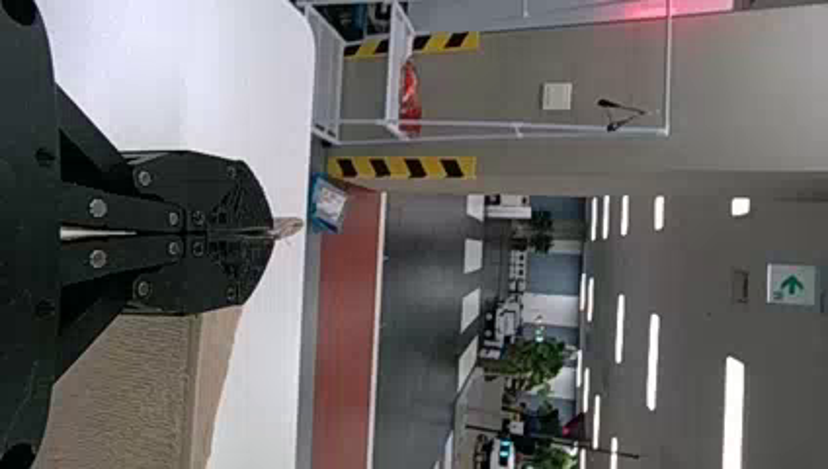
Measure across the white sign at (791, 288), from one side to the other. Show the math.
Real size ≈ 21.2 cm
Opposite edges: (791, 266), (791, 303)
Size in the image = 303 - 266 = 37 px
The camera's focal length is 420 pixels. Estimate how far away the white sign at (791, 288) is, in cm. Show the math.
Distance = focal length × real size / size in the image = 420 × 21.2 / 37 = 240.6 cm
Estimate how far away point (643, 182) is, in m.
2.067
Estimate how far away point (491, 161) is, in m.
2.008
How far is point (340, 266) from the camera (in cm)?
252.4
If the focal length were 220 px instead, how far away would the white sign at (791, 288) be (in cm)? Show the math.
Distance = focal length × real size / size in the image = 220 × 21.2 / 37 = 126.1 cm
